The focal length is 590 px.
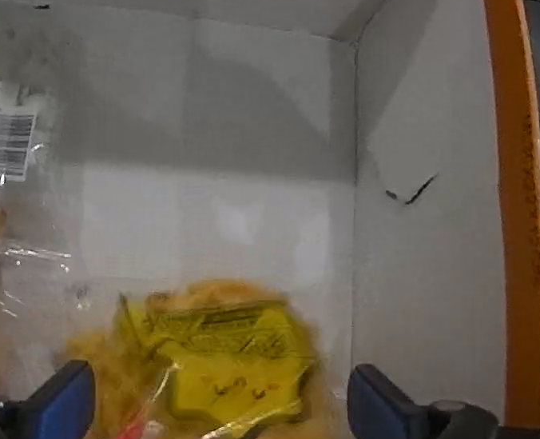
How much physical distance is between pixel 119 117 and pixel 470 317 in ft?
0.49

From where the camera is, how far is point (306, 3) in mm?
229

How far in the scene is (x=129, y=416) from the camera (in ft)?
0.56

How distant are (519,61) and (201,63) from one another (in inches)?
5.35

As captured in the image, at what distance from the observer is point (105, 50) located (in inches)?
9.05

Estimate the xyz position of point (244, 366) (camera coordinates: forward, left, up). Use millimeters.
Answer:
(183, 8, -46)

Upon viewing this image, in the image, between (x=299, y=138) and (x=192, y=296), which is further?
(x=299, y=138)

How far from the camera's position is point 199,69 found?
23.7cm

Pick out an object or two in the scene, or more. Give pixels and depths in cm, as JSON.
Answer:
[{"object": "yellow snack bag", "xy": [212, 399], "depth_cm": 17.5}, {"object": "box", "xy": [505, 31], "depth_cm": 14.6}]

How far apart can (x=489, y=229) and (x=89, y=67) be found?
16.4 cm

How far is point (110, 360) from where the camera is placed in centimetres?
17.8

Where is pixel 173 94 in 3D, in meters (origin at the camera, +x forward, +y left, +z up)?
(0.233, 0.038, 0.050)

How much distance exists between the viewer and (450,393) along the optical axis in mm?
150

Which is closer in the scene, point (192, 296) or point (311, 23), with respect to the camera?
point (192, 296)

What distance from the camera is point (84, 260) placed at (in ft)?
0.69

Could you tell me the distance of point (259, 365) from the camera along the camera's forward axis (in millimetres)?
185

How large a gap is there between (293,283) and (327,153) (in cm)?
5.4

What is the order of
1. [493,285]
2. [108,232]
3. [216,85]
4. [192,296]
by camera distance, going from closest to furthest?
[493,285] < [192,296] < [108,232] < [216,85]
